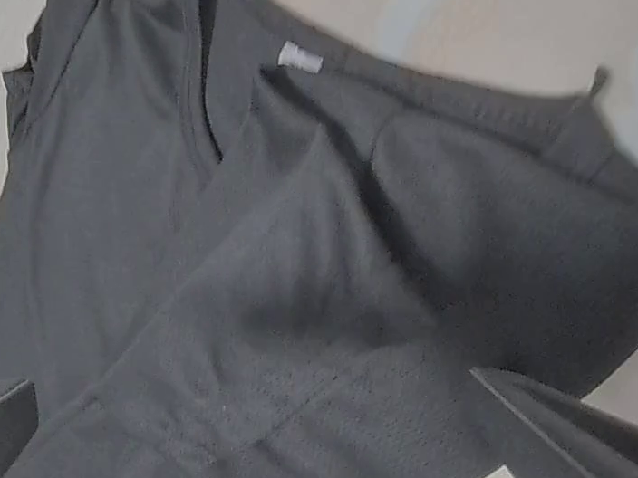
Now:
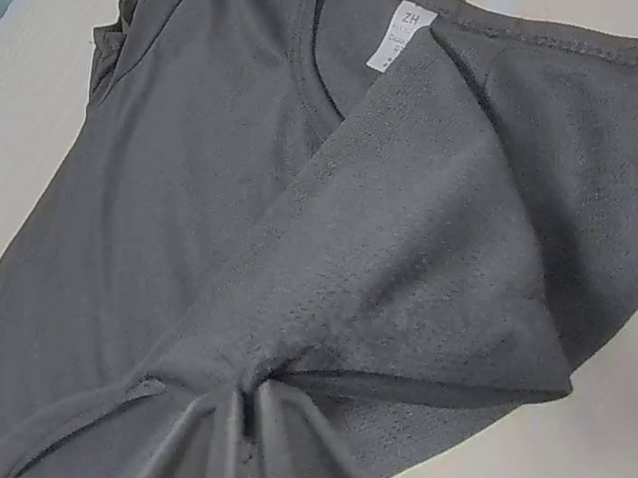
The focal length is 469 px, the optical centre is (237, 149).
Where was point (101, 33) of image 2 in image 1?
[10, 77]
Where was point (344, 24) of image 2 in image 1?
[233, 69]
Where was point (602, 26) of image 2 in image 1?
[507, 78]
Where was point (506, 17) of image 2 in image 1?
[396, 67]
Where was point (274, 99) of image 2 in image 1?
[168, 158]
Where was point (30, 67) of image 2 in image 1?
out of view
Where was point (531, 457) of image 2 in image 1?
out of view
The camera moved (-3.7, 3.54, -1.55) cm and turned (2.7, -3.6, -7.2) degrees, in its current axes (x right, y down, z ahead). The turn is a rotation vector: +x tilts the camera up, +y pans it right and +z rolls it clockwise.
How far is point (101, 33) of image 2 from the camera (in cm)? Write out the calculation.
Match in image 1: (10, 77)
Lens distortion: too large to triangulate
Estimated depth ≈ 39.1 cm
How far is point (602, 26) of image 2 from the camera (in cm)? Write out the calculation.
Match in image 1: (507, 78)
Lens distortion: too large to triangulate
Estimated depth ≈ 12.5 cm
